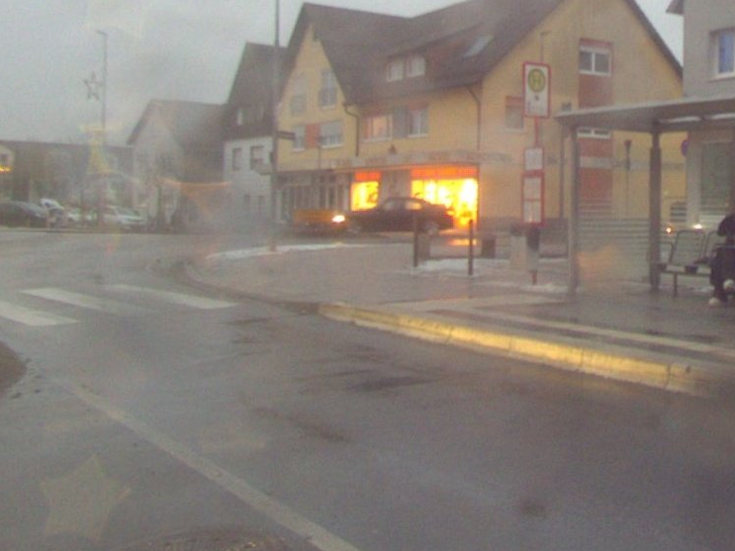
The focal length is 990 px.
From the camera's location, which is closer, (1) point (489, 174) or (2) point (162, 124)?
(1) point (489, 174)

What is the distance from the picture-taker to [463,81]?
136 ft

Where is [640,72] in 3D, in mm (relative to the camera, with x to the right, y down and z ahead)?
(12538, -9101, 44077)

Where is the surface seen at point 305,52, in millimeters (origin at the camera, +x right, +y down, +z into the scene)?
(-3482, -12353, 57247)

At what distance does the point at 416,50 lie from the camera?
4585cm

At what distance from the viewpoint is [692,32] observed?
28092mm

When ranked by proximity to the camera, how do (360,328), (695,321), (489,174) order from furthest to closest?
(489,174)
(360,328)
(695,321)

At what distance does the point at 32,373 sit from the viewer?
9069mm

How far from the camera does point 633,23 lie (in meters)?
43.8

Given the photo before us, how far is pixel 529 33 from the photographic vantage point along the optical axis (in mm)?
41074

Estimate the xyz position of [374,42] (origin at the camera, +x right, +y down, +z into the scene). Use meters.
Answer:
(0.37, -12.82, 55.99)

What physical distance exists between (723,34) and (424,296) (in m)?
18.2

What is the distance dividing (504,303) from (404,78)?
120 ft

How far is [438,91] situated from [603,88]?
758cm

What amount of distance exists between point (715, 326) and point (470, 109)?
32.9m

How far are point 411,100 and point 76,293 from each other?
3159cm

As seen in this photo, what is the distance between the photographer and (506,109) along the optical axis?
41.2 m

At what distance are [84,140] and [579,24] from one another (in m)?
22.7

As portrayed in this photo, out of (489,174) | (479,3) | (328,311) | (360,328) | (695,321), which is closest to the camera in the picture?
(695,321)

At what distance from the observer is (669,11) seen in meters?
28.7

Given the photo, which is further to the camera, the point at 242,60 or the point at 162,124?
the point at 162,124

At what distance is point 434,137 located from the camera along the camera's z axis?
44.1 metres

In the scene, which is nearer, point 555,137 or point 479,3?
point 555,137
